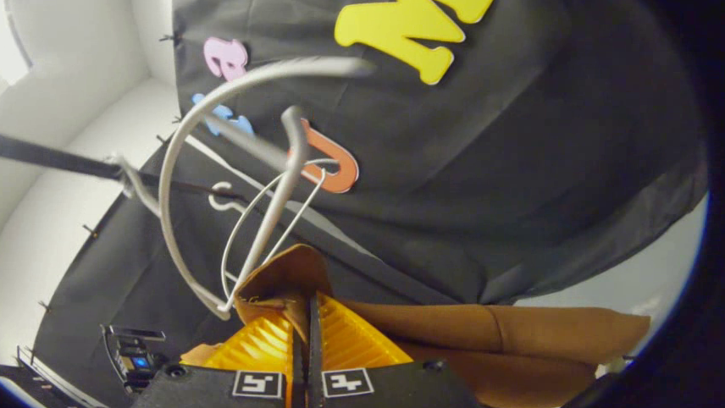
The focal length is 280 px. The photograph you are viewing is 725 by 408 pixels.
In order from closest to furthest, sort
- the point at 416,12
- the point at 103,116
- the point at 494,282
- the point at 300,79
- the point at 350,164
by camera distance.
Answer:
the point at 416,12
the point at 300,79
the point at 350,164
the point at 494,282
the point at 103,116

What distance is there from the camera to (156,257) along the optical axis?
1.05 metres

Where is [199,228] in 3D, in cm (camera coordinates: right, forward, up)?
(-78.7, 115.4, -14.8)

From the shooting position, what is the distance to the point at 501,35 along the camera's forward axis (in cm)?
40.2

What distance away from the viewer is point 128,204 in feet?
3.32

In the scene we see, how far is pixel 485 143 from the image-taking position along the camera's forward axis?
61.5cm

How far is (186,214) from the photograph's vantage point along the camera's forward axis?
114.5 cm

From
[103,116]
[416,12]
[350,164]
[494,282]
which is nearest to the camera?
[416,12]

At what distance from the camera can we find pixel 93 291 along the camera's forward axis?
0.83 m

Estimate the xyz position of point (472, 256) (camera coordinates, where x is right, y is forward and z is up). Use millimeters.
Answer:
(425, 966, -225)

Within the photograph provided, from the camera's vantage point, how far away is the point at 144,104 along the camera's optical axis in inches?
64.49

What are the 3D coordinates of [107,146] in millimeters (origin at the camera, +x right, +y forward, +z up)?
(-2047, 1436, 516)

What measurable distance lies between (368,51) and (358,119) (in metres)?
0.22

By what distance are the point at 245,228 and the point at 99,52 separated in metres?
2.00

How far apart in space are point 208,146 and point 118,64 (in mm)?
1512

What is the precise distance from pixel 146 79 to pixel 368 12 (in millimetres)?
2464

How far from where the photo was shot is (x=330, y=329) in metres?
0.11

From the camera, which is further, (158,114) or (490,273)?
(158,114)

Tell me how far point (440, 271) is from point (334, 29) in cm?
101.0

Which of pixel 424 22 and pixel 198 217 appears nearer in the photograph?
pixel 424 22

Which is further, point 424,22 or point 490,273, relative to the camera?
point 490,273

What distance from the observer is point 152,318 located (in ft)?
3.15

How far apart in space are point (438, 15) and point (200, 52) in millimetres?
857
